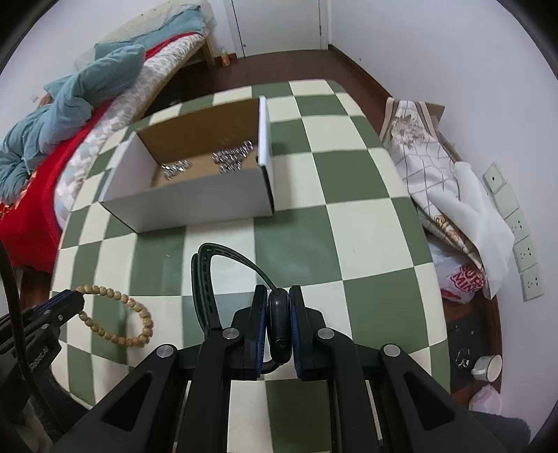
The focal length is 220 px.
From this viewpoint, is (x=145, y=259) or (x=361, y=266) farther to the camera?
(x=145, y=259)

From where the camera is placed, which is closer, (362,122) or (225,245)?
(225,245)

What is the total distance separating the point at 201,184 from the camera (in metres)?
0.165

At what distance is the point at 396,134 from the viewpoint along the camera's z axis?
0.537 metres

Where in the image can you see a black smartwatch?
[279,328]

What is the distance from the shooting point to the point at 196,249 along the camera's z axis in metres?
0.211

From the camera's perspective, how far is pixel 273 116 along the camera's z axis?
0.297 meters

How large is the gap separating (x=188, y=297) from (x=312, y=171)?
190 mm

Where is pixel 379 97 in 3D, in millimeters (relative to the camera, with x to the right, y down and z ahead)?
(655, -892, 1046)

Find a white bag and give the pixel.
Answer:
(483,217)

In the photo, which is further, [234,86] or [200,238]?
[234,86]

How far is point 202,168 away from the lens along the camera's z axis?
25.9cm

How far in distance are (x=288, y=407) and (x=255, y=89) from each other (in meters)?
0.487

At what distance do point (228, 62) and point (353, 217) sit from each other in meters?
2.201

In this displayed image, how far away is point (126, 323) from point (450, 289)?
70.5 centimetres

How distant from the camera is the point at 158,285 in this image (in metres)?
0.197

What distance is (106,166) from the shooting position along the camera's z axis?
0.314m

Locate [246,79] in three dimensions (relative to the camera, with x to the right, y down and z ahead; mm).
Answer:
(-237, -1183, 1293)

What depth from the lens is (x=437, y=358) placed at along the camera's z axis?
136 mm
